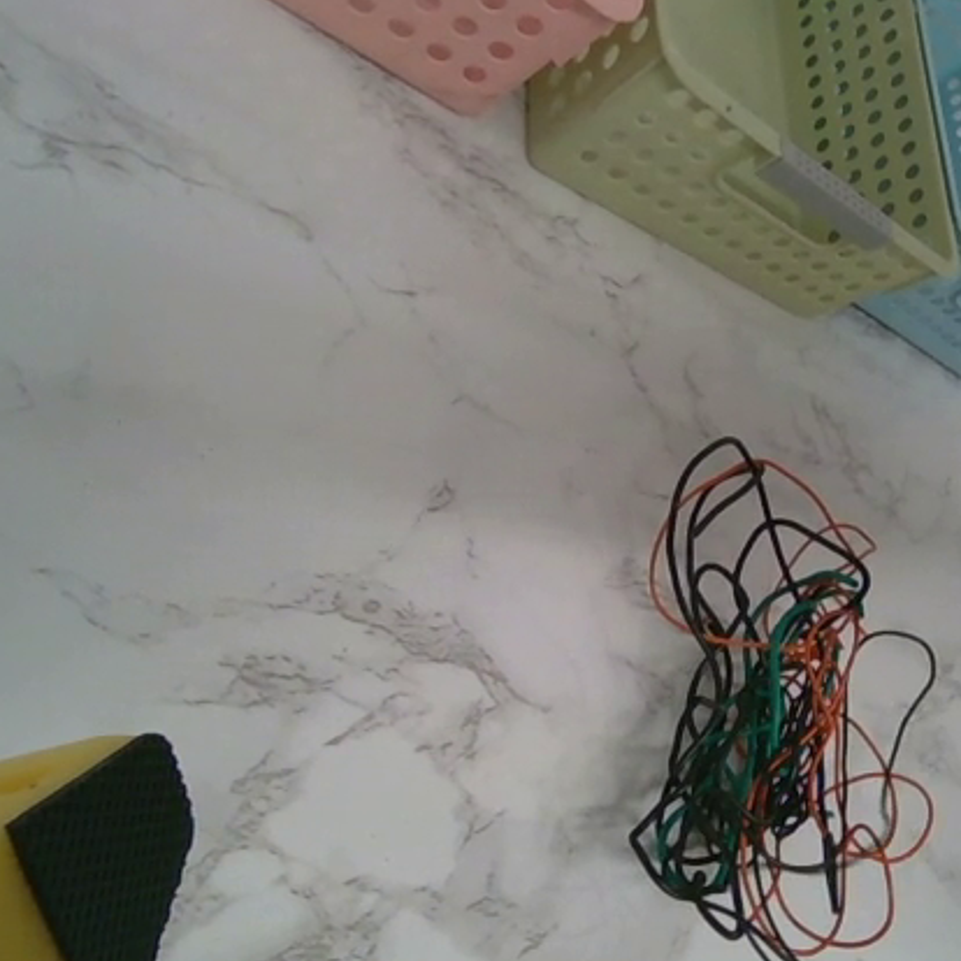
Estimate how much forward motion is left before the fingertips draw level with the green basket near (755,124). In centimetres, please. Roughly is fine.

29 cm

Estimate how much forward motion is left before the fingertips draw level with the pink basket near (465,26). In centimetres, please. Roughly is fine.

27 cm

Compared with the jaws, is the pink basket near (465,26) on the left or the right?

left

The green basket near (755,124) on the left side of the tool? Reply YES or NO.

NO

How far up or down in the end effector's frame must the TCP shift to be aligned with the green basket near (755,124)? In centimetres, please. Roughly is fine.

up by 4 cm

